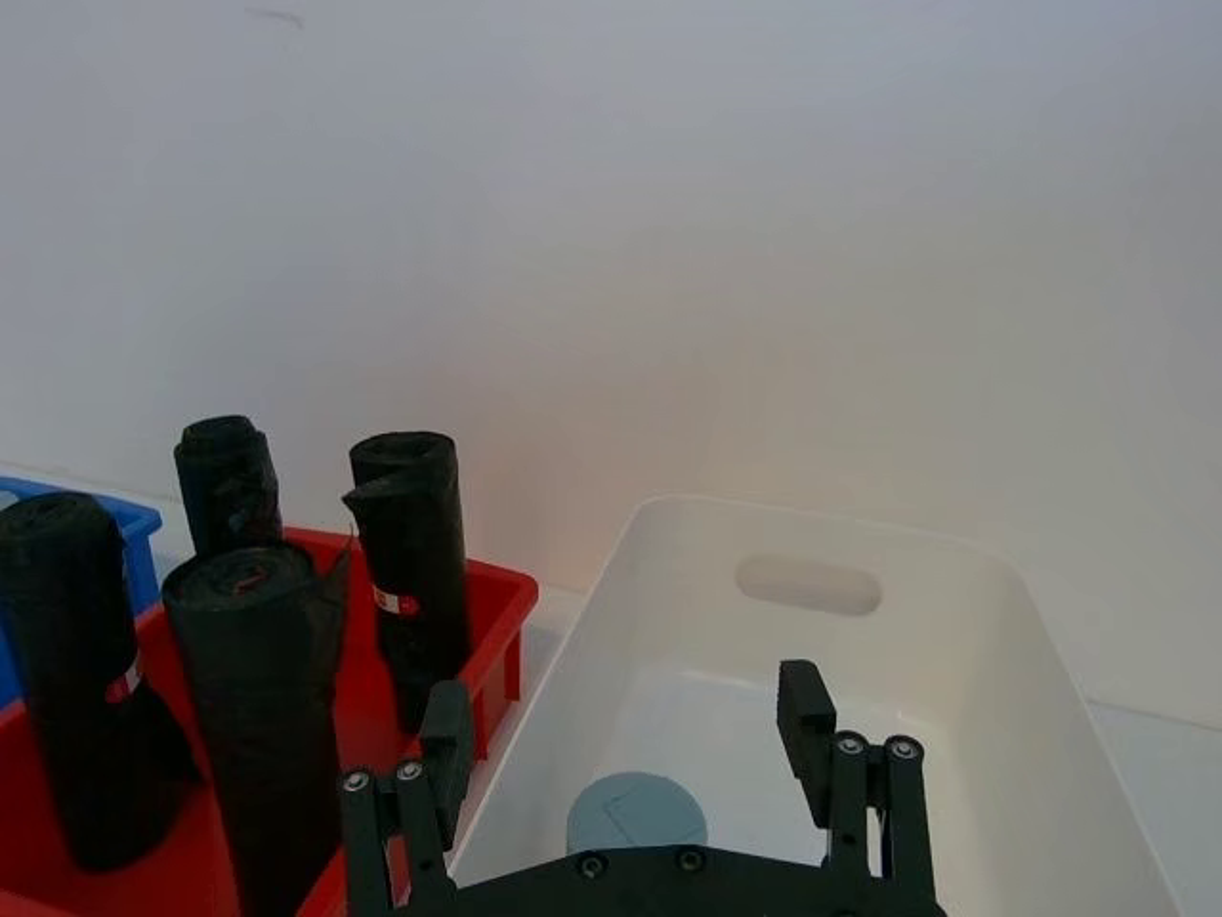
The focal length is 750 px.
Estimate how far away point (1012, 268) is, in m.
0.368
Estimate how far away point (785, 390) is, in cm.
42.7
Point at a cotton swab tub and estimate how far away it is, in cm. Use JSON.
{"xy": [638, 818], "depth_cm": 25.7}
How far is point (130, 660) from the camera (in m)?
0.295
